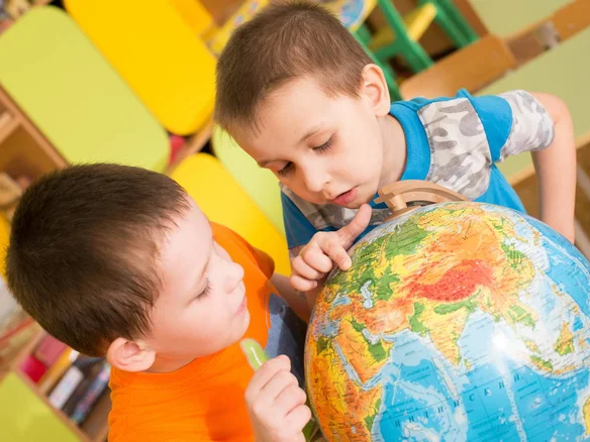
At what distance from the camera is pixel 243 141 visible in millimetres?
1108

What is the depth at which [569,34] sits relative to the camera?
2.95 m

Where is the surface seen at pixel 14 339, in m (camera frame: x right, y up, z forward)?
(-1.20, -0.51, 2.32)

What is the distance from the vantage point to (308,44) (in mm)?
1107

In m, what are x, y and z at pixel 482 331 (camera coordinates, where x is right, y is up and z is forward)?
(0.24, -0.14, 0.70)

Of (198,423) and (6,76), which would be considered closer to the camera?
(198,423)

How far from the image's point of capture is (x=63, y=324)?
0.92 m

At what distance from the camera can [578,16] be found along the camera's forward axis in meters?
2.89

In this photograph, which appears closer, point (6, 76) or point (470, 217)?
point (470, 217)

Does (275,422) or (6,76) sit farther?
(6,76)

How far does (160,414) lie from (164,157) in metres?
1.81

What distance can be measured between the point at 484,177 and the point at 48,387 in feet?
6.66

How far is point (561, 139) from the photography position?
1337 mm

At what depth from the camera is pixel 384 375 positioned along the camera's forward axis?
0.73 meters

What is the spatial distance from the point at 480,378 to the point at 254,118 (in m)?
0.63

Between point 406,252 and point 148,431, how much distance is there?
0.62 m

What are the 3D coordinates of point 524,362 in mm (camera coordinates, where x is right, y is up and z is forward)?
(295, -182, 696)

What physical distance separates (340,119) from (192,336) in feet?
1.66

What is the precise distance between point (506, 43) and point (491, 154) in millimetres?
2054

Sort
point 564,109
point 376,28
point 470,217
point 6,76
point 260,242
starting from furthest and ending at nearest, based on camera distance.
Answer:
point 376,28
point 260,242
point 6,76
point 564,109
point 470,217

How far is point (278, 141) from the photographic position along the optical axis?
104 centimetres

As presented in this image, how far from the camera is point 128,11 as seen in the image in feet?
8.95

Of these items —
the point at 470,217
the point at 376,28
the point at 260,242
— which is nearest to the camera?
the point at 470,217
